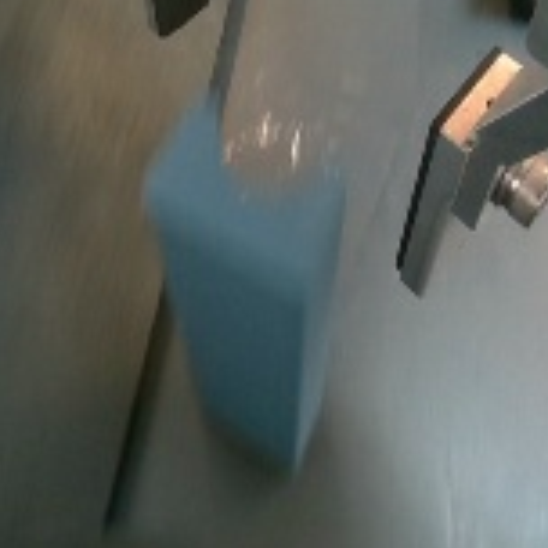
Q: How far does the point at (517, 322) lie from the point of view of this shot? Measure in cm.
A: 21.3 cm
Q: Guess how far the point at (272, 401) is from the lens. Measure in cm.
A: 15.7 cm
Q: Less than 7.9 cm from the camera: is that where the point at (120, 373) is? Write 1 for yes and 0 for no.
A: 0
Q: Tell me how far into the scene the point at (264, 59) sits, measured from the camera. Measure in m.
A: 0.264 m
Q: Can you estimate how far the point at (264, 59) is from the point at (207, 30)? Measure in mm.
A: 31 mm
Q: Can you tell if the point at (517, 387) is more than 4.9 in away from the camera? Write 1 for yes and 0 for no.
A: 1
